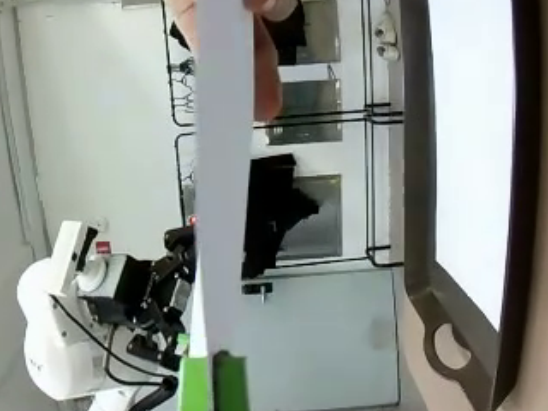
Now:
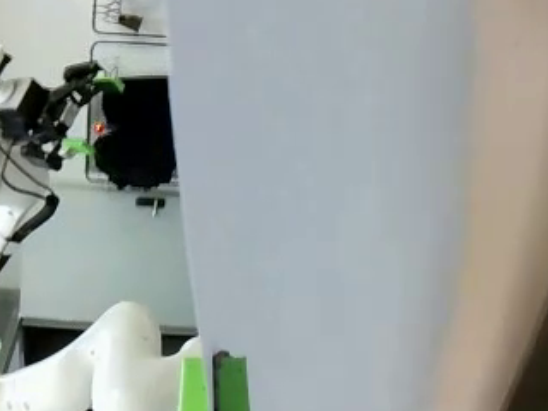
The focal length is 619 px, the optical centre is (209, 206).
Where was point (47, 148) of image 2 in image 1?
[158, 341]
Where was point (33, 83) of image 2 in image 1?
[128, 259]
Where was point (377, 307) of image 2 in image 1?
out of view
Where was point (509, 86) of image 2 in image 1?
out of view
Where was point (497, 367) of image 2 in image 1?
out of view
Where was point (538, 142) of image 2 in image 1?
out of view
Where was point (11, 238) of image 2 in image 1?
out of view
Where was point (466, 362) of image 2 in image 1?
out of view
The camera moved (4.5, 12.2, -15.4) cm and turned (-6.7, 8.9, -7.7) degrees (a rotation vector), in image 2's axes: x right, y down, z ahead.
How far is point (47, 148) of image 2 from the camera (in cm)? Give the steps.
In image 1: (158, 341)
Lens distortion: small
Without the rotation = (158, 341) rotated by (6.7, -8.9, 7.7) degrees = (48, 255)
Shift in y = 255 - 148 = 107 px
Pixels from centre = 255 - 206 = 49 px
Depth = (focal length * move down - pixels from centre * move ahead) / shift = (619 * 12.2 - 49 * (-15.4)) / 107 = (7551.8 - (-754.6)) / 107 = 8306.4 / 107 = 77.6 cm
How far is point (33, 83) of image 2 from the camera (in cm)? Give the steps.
In image 1: (128, 259)
Lens distortion: too large to triangulate
Depth ~ 76.7 cm
